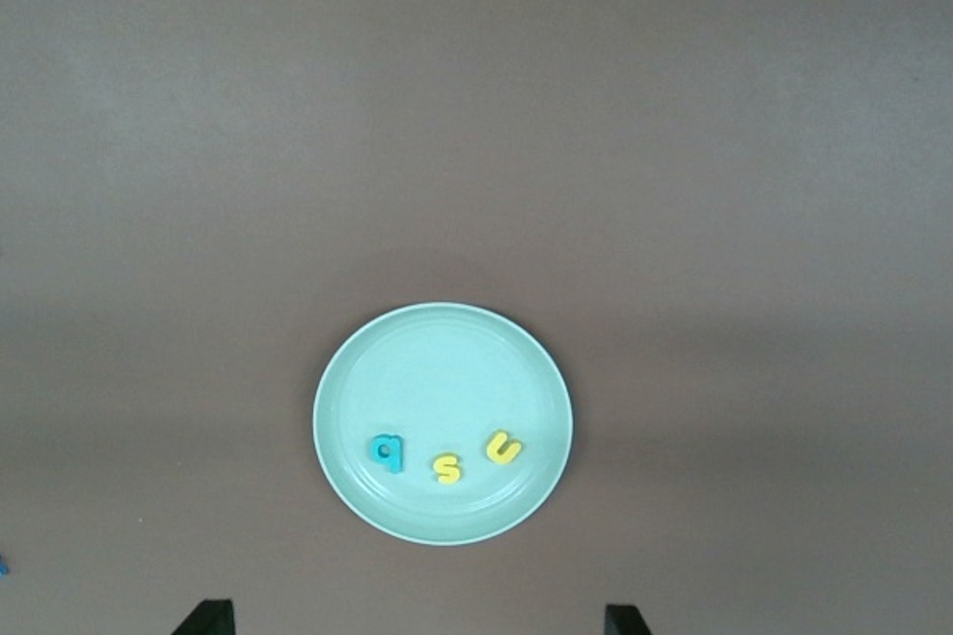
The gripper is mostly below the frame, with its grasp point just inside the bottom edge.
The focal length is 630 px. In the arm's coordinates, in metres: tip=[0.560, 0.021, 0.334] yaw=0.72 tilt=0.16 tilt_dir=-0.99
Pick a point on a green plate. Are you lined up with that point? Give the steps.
Green plate: pixel (429, 372)
Going straight down, the gripper lands at: (457, 349)
Error right in the image ≈ -0.022 m
Error up in the image ≈ -0.019 m
Image right, in the arm's axes = (cos(yaw), sin(yaw)) = (cos(0.72), sin(0.72)) = (0.752, 0.659)
Image up, in the arm's axes = (-sin(yaw), cos(yaw)) = (-0.659, 0.752)
Move = error right * image right + error up * image up = -0.022 * (0.752, 0.659) + (-0.019) * (-0.659, 0.752) = (-0.004, -0.029) m
Goal = tip + move = (0.560, 0.021) + (-0.004, -0.029) = (0.556, -0.008) m
Length of the move = sqrt((-0.004)^2 + (-0.029)^2) = 0.029 m
Lined up (within 0.02 m)? 0.029 >= 0.02, so no
